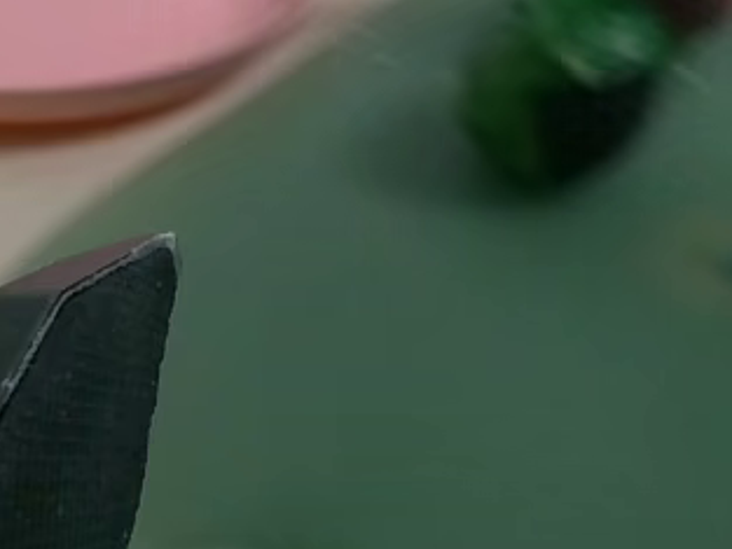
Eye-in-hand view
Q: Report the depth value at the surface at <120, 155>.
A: 0.269 m
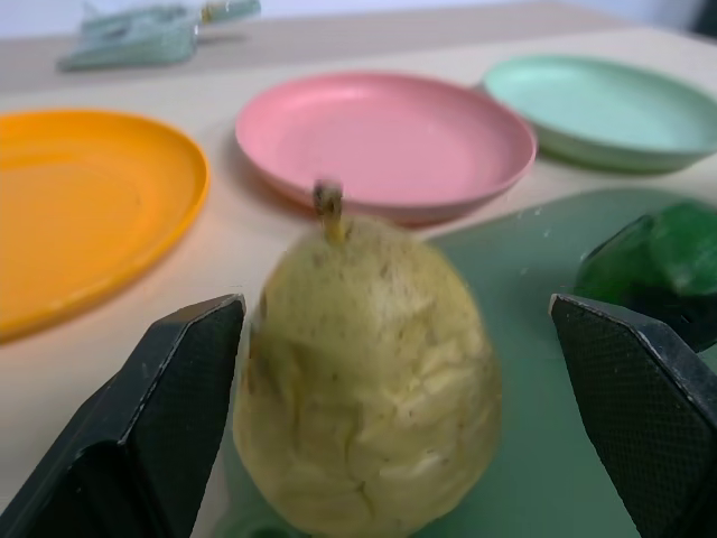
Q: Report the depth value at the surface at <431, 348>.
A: 0.084 m
